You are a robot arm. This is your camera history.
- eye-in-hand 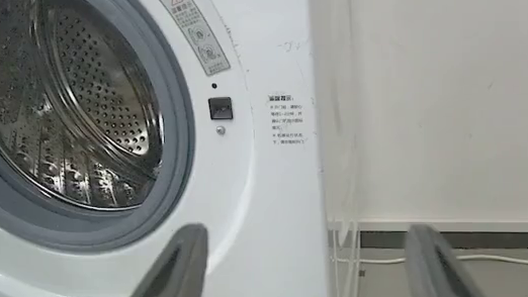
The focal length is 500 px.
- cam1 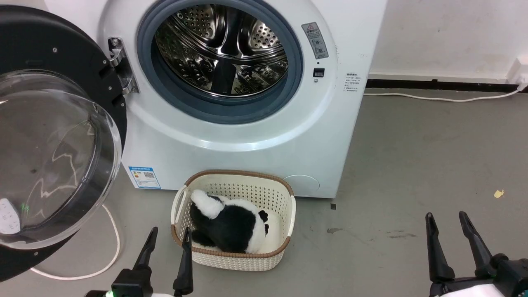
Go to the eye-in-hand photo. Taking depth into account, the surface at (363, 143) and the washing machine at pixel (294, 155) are 57cm apart.
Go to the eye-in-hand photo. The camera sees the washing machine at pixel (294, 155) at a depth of 47cm.
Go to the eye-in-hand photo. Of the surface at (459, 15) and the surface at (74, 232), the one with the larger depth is the surface at (459, 15).
